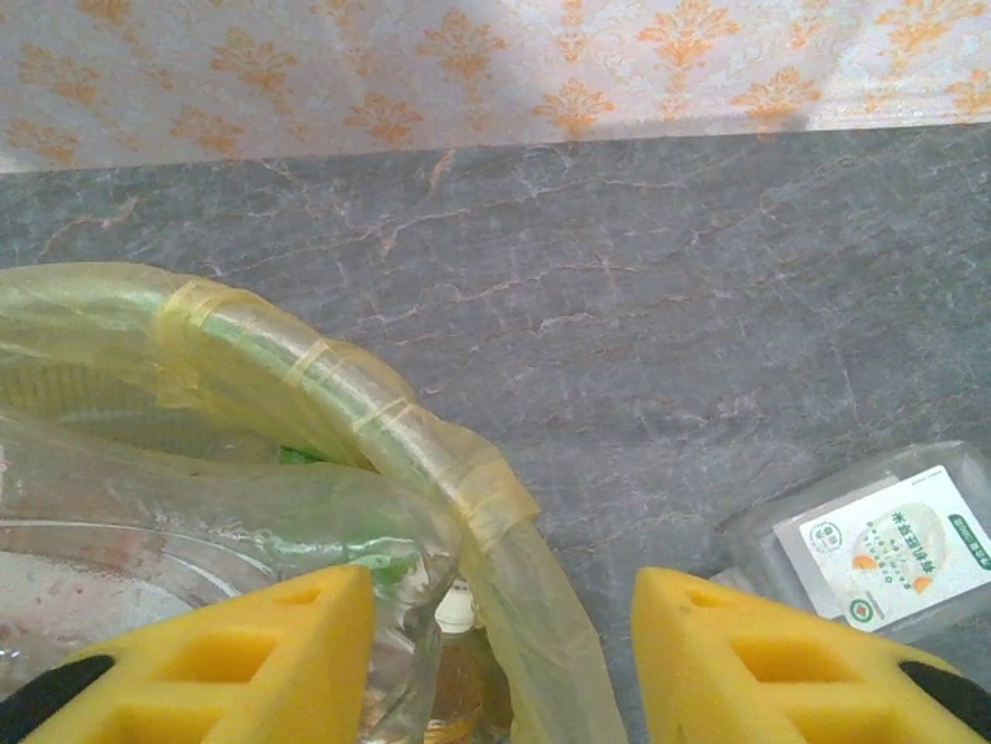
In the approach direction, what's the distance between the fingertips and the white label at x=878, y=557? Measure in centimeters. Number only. 17.2
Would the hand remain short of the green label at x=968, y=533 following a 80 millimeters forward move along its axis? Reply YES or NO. YES
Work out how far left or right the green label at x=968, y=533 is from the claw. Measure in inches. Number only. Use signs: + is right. 9.6
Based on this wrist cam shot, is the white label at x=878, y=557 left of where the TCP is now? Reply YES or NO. NO
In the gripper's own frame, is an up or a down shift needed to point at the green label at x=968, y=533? down
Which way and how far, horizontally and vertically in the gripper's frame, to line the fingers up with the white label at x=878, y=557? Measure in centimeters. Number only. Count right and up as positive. (19.9, -15.6)
